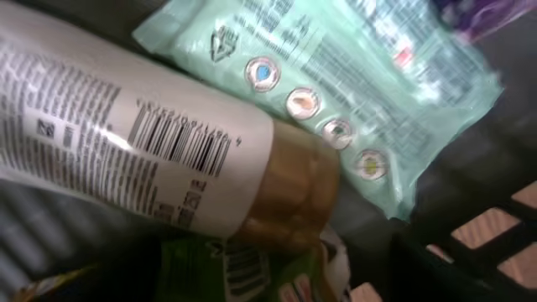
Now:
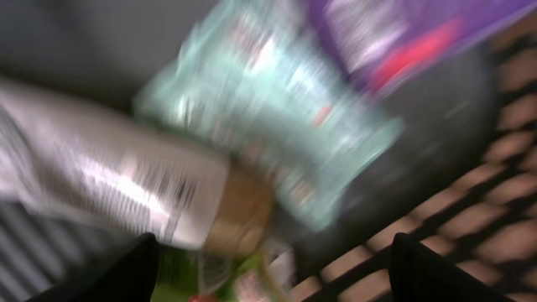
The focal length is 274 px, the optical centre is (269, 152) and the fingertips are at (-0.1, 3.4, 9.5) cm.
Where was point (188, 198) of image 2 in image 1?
[214, 168]
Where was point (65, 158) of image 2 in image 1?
[25, 101]
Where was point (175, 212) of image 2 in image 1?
[195, 189]
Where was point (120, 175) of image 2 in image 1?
[110, 132]
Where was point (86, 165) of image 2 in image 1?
[59, 114]
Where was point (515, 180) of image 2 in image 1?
out of view
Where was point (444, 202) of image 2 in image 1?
out of view
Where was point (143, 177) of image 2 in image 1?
[147, 136]
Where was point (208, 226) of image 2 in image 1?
[243, 210]
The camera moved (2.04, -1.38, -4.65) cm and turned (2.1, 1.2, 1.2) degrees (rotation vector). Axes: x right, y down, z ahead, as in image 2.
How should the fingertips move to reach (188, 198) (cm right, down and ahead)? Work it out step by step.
Match in image 1: (214, 168)
Lens distortion: small
Without the rotation = (214, 168) rotated by (-2.1, -1.2, -1.2) degrees = (208, 179)
Parallax in x = 208 - 188 = 20 px
Pixels from centre = 208 - 269 = -61 px
Depth = (focal length · move right - pixels from centre · move ahead) / parallax = (274 · 2.04 - (-61) · (-4.65)) / 20 = (558.96 - 283.65) / 20 = 275.31 / 20 = 13.8 cm
Right of the camera = (x - centre x) · depth / focal length = (188 - 269) · 13.8 / 274 = -4.1 cm
Down from the camera = (y - centre y) · depth / focal length = (198 - 152) · 13.8 / 274 = 2.3 cm
From the fingertips = (right, down, depth) - fingertips = (-4.1, 2.3, 13.8) - (-0.1, 3.4, 9.5) = (-4.0, -1.1, 4.3) cm
Between the fingers? no
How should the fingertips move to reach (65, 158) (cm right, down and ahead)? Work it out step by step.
Match in image 1: (25, 101)
Lens distortion: small
Without the rotation = (25, 101) rotated by (-2.1, -1.2, -1.2) degrees = (15, 116)
Parallax in x = 15 - 65 = -50 px
Pixels from centre = 15 - 269 = -254 px
Depth = (focal length · move right - pixels from centre · move ahead) / parallax = (274 · 2.04 - (-254) · (-4.65)) / (-50) = (558.96 - 1181.1) / (-50) = -622.14 / (-50) = 12.4 cm
Right of the camera ≈ -9.4 cm
Down from the camera ≈ 0.3 cm
From the fingertips = (right, down, depth) - fingertips = (-9.4, 0.3, 12.4) - (-0.1, 3.4, 9.5) = (-9.3, -3.1, 2.9) cm
Between the fingers? no
